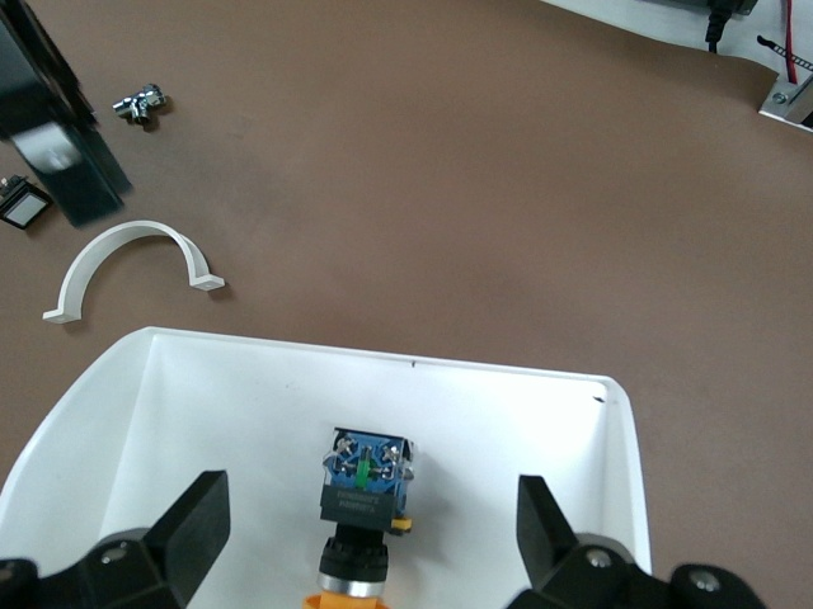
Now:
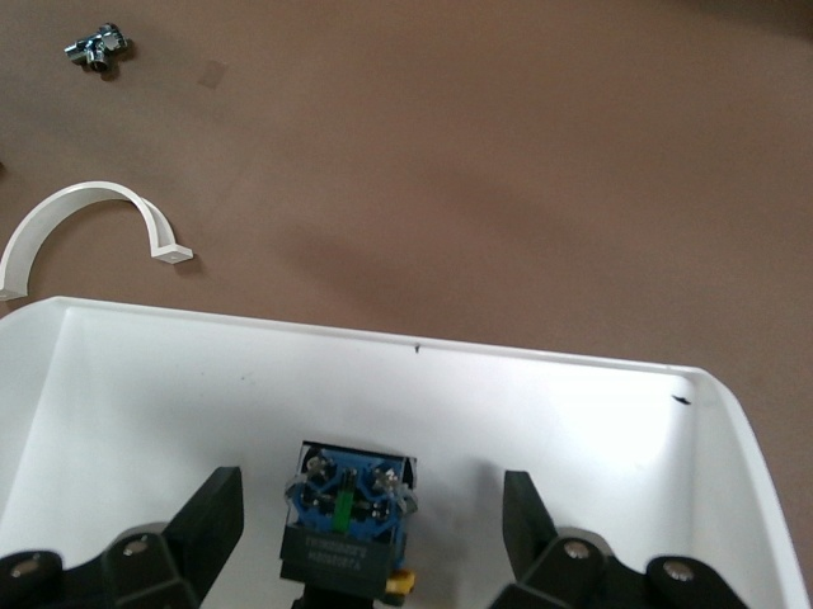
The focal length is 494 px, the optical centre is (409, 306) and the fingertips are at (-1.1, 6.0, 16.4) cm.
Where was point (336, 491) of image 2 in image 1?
[358, 460]
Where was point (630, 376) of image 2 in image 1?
[565, 383]
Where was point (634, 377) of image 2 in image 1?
[567, 384]
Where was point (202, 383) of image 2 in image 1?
[256, 391]
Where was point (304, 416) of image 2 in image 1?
[334, 412]
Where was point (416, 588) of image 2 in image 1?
[412, 529]
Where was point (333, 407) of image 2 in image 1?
[354, 406]
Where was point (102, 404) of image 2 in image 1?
[180, 407]
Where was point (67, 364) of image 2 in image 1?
[155, 377]
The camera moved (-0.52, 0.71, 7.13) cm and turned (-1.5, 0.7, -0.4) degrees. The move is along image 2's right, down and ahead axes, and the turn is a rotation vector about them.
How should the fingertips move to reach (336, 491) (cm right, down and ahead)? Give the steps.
Match in image 1: (358, 460)
Lens distortion: small
Corrected for the turn = (358, 460) rotated by (1.5, -0.7, 0.4) degrees = (351, 446)
Shift in y = 446 - 491 = -45 px
Pixels from centre = 446 - 306 = 140 px
Depth = (focal length · move down - pixels from centre · move ahead) / shift = (494 · 0.71 - 140 · 7.13) / (-45) = (350.74 - 998.2) / (-45) = -647.46 / (-45) = 14.4 cm
Right of the camera = (x - centre x) · depth / focal length = (336 - 409) · 14.4 / 494 = -2.1 cm
Down from the camera = (y - centre y) · depth / focal length = (491 - 306) · 14.4 / 494 = 5.4 cm
Offset = (right, down, depth) - fingertips = (-2.1, 5.4, 14.4) - (-1.1, 6.0, 16.4) = (-1.0, -0.6, -2.0) cm
Between the fingers? yes
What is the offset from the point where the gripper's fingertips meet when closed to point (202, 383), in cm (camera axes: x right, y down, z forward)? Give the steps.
Match in image 1: (256, 391)
Lens distortion: small
Corrected for the turn = (256, 391) rotated by (1.5, -0.7, 0.4) degrees = (249, 377)
Shift in x = 249 - 202 = 47 px
Pixels from centre = 249 - 409 = -160 px
Depth = (focal length · move right - pixels from centre · move ahead) / shift = (494 · (-0.52) - (-160) · 7.13) / 47 = (-256.88 - (-1140.8)) / 47 = 883.92 / 47 = 18.8 cm
Right of the camera = (x - centre x) · depth / focal length = (202 - 409) · 18.8 / 494 = -7.9 cm
Down from the camera = (y - centre y) · depth / focal length = (383 - 306) · 18.8 / 494 = 2.9 cm
Offset = (right, down, depth) - fingertips = (-7.9, 2.9, 18.8) - (-1.1, 6.0, 16.4) = (-6.8, -3.1, 2.4) cm
Between the fingers? no
